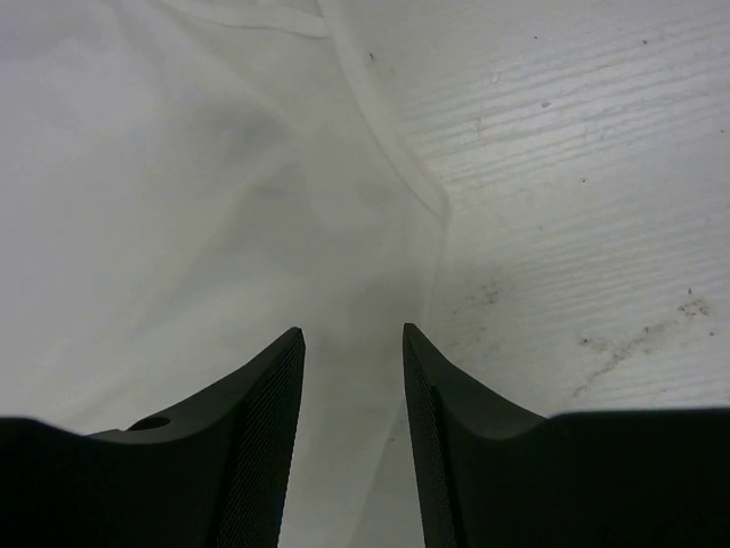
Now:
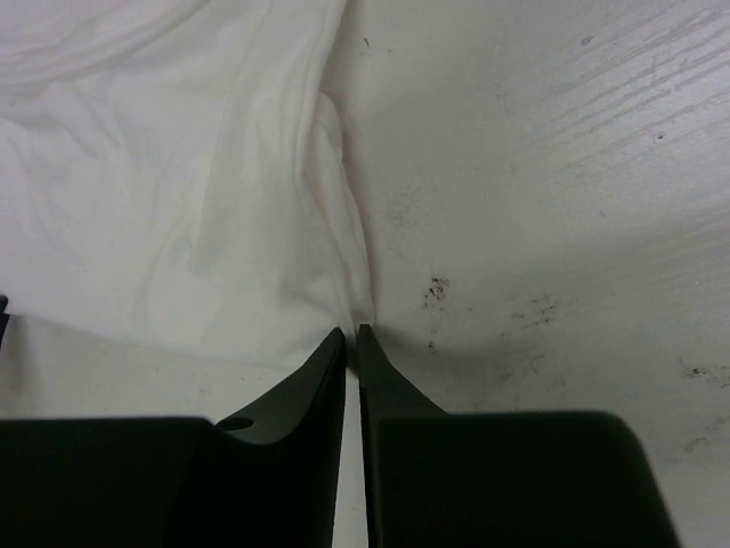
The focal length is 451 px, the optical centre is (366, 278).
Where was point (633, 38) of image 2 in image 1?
[576, 111]
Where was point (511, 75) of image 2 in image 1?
[490, 115]
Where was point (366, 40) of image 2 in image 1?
[372, 55]
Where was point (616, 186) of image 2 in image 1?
[552, 209]
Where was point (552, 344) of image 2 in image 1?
[493, 319]
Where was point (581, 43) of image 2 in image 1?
[542, 105]
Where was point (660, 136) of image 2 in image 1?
[584, 180]
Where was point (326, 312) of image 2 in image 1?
[296, 284]
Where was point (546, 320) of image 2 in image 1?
[492, 301]
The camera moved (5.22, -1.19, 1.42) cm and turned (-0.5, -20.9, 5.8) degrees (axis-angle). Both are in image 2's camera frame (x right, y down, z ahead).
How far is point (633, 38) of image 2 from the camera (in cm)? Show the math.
Match in image 1: (576, 111)
Lens distortion: small
With the camera's turn undone = (576, 111) rotated by (0.5, 20.9, -5.8) degrees = (805, 21)
Parallax in x = 805 − 633 = 172 px
Pixels from centre = 805 − 366 = 439 px
Depth = (focal length × move right − pixels from centre × move ahead) ÷ parallax = (451 × 5.22 − 439 × 1.42) ÷ 172 = (2354.22 − 623.38) ÷ 172 = 1730.84 ÷ 172 = 10.1 cm
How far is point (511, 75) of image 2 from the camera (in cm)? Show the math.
Match in image 1: (490, 115)
Lens distortion: small
With the camera's turn undone = (490, 115) rotated by (0.5, 20.9, -5.8) degrees = (675, 56)
Parallax in x = 675 − 511 = 164 px
Pixels from centre = 675 − 366 = 309 px
Depth = (focal length × move right − pixels from centre × move ahead) ÷ parallax = (451 × 5.22 − 309 × 1.42) ÷ 164 = (2354.22 − 438.78) ÷ 164 = 1915.44 ÷ 164 = 11.7 cm
